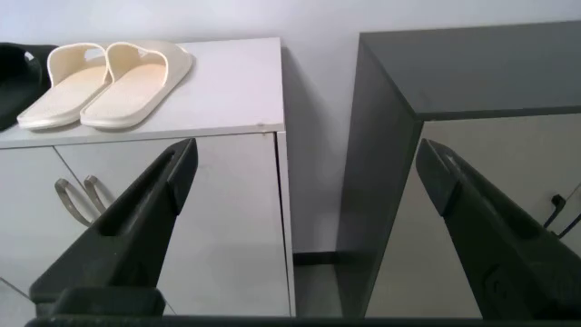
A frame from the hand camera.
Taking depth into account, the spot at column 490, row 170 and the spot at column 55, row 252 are 60.8cm apart.
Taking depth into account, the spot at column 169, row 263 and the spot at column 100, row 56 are 33.6cm apart.
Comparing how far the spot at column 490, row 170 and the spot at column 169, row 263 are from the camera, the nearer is the spot at column 490, row 170.
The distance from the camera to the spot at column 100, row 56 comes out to 44.3cm.
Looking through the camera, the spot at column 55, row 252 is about 41.2cm away.
